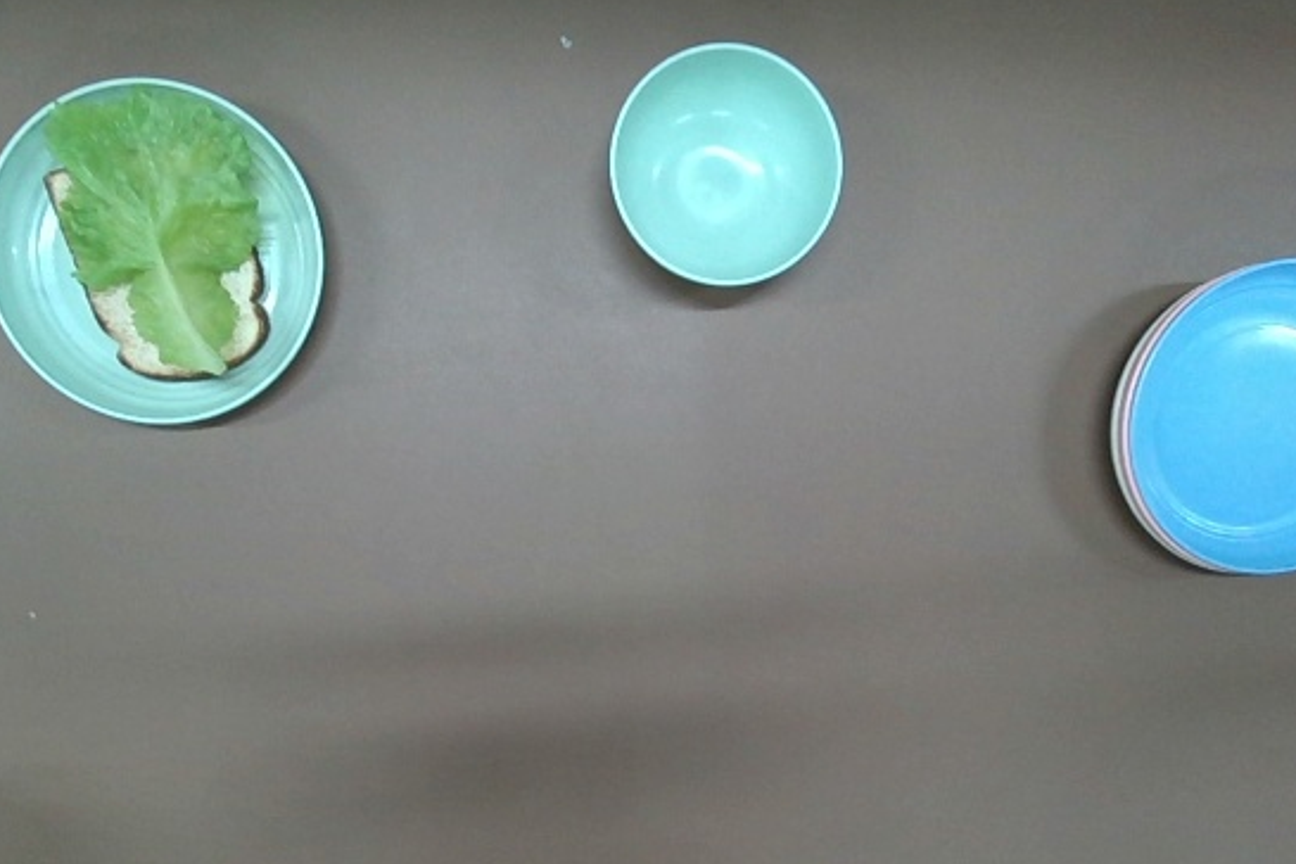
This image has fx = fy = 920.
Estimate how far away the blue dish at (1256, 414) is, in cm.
59.1
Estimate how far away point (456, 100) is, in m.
0.563
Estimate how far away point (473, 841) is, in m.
0.621
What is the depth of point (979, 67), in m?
0.576
